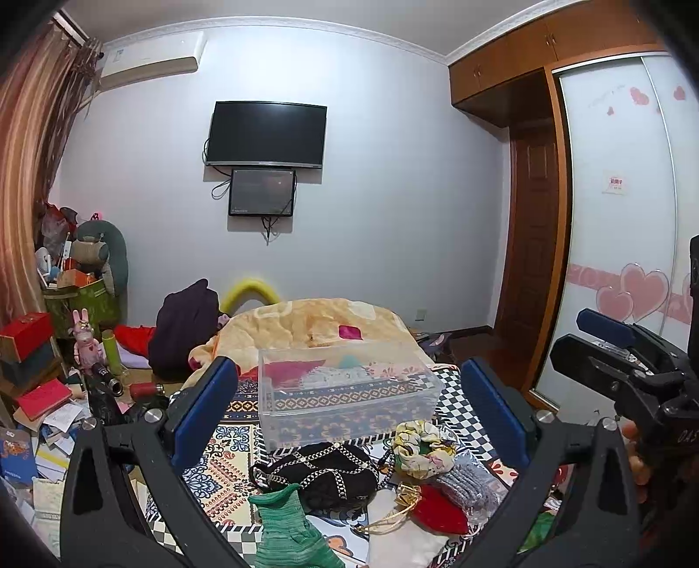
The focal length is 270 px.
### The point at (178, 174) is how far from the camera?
about 134 cm

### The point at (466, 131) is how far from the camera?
about 190 cm

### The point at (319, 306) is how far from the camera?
about 102 cm

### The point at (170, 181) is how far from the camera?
about 133 cm

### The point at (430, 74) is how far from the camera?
about 168 cm

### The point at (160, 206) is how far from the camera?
about 134 cm

